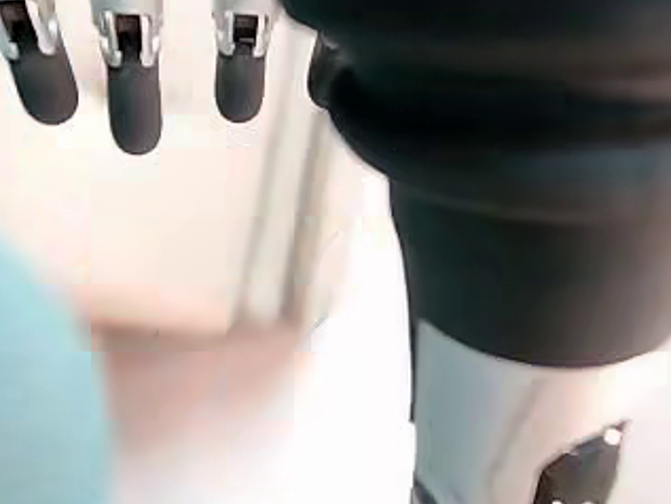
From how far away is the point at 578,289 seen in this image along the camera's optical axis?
60mm

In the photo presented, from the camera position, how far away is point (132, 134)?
0.580ft

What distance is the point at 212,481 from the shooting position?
836mm

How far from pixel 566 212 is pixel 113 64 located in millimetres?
130

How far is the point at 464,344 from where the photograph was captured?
0.225 ft

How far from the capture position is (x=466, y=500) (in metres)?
0.087

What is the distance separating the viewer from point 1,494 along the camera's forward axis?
0.405ft

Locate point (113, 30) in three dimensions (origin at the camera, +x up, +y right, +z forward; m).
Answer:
(0.052, -0.052, 0.145)

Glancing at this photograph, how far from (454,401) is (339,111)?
3.6 centimetres

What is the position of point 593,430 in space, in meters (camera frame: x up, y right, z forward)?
(-0.019, 0.027, 0.072)

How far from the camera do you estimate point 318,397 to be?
33.74 inches

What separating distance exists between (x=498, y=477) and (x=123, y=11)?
0.403ft

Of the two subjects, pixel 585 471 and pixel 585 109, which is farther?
pixel 585 471

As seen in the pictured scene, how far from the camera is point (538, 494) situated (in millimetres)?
84

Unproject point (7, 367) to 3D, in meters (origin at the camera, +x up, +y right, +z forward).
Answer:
(-0.025, -0.072, 0.132)

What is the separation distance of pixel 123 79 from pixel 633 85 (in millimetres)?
134

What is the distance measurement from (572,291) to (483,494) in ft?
0.120

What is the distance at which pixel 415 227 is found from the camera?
2.50 inches

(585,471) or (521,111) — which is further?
(585,471)
